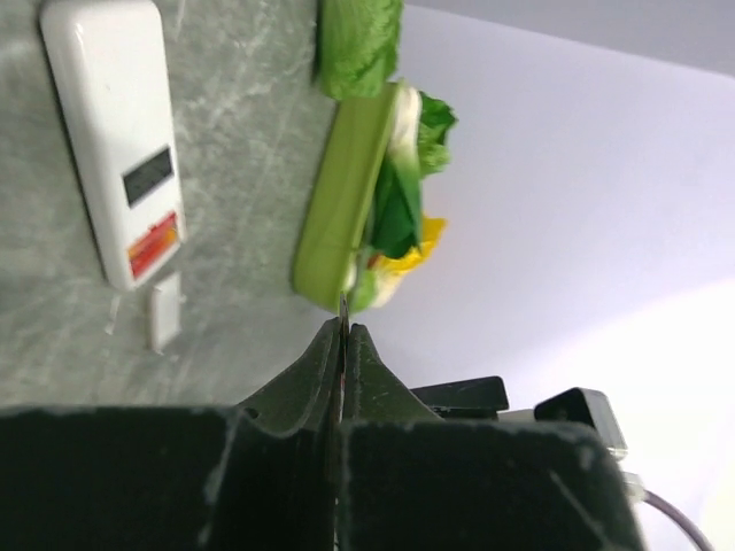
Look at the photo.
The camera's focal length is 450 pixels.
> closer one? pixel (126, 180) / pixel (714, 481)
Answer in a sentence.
Pixel (126, 180) is in front.
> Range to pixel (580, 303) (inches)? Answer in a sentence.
Pixel (580, 303) sits about 32.8 inches away.
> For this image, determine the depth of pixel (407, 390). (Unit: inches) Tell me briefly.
3.5 inches, roughly.
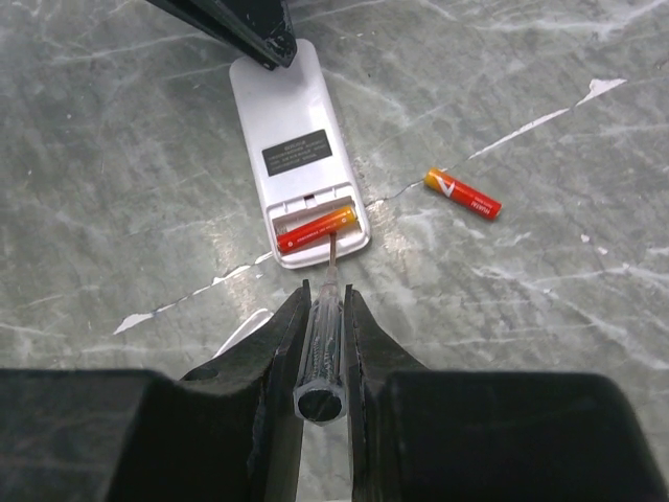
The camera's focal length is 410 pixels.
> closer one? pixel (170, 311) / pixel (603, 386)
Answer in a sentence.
Pixel (603, 386) is in front.
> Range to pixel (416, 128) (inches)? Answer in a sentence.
Pixel (416, 128) sits about 9.5 inches away.
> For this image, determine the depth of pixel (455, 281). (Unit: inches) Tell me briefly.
8.6 inches, roughly.
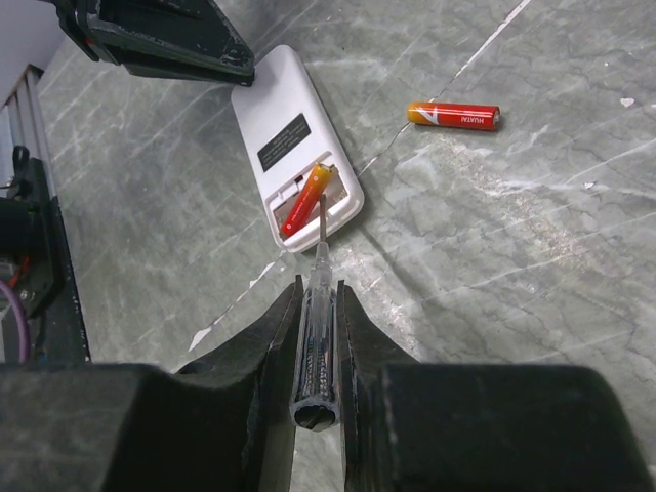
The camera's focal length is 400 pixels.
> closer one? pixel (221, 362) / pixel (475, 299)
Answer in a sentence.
Pixel (221, 362) is in front.
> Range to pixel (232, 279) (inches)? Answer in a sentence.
Pixel (232, 279) sits about 10.0 inches away.
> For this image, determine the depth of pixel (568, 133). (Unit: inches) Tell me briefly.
6.5 inches, roughly.
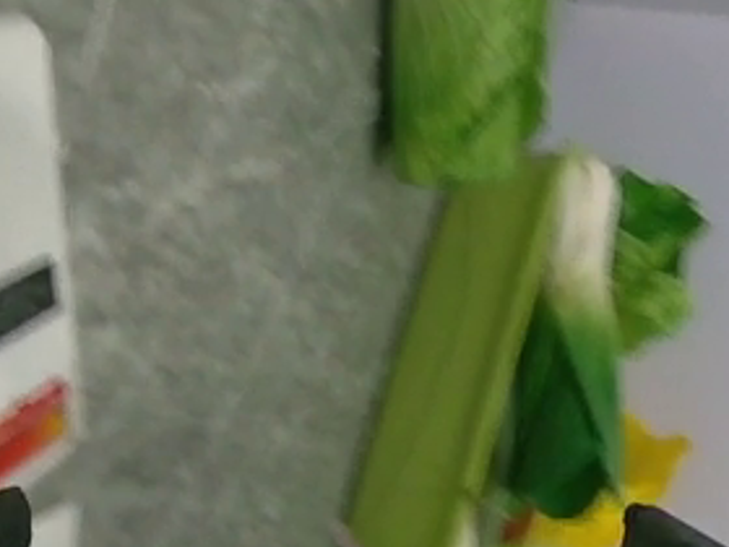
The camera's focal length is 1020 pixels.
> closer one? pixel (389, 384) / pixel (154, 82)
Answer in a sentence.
Pixel (154, 82) is in front.
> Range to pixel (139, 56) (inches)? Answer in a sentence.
Pixel (139, 56) sits about 13.7 inches away.
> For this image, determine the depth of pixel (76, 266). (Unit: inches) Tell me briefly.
13.1 inches, roughly.
